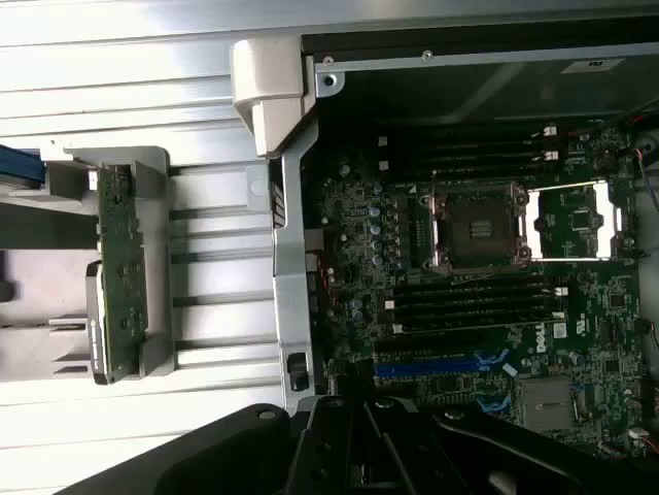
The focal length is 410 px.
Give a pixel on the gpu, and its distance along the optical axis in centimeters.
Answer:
(118, 268), 30.4 centimeters

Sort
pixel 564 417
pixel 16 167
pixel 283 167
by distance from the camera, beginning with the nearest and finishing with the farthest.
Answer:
pixel 283 167 → pixel 16 167 → pixel 564 417

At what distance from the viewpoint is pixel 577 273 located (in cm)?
35.7

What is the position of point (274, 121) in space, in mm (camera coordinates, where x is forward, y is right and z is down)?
(203, -27, -66)

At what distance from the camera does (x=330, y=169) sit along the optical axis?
350 millimetres

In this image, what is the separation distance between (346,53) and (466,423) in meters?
0.176

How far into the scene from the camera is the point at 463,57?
203 millimetres

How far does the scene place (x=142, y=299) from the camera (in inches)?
13.53

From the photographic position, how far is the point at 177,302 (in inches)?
14.56

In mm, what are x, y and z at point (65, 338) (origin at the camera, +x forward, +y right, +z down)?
(362, -237, 78)

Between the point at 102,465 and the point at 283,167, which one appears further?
the point at 102,465

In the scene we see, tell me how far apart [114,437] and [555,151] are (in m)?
0.469

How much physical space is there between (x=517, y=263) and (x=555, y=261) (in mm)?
35

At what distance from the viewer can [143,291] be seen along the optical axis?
1.136 ft

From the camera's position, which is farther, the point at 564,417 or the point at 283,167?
the point at 564,417

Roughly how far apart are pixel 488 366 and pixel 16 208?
37.3 centimetres

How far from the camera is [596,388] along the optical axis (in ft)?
1.183

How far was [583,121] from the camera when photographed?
35.1 cm
